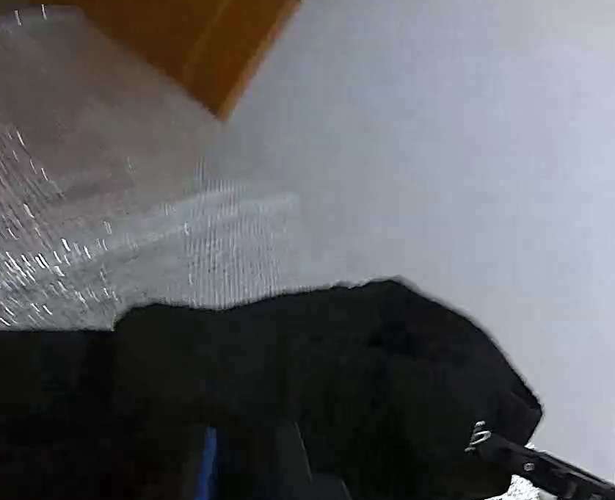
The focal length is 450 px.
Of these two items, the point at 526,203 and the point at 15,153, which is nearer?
the point at 15,153

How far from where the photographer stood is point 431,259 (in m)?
0.956

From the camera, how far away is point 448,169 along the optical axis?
891 mm

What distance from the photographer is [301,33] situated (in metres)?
0.939

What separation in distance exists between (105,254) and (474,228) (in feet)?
2.644

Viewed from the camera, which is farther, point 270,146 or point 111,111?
point 270,146

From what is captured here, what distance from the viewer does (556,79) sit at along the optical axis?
0.740 m

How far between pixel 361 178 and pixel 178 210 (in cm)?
74.8

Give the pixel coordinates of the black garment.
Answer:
(326, 377)

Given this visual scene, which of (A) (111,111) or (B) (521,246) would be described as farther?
(B) (521,246)

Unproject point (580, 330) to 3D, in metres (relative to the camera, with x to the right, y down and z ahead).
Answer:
(0.581, 0.144, 0.817)

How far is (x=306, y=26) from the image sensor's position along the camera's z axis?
0.928 m

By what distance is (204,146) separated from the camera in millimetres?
363

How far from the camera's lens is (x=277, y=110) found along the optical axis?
1032 mm

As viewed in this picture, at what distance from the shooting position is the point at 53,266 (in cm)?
20.0

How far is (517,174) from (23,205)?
844 millimetres

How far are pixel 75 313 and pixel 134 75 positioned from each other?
295 millimetres

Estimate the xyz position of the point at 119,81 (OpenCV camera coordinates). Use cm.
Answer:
(-16.5, -16.1, 37.0)
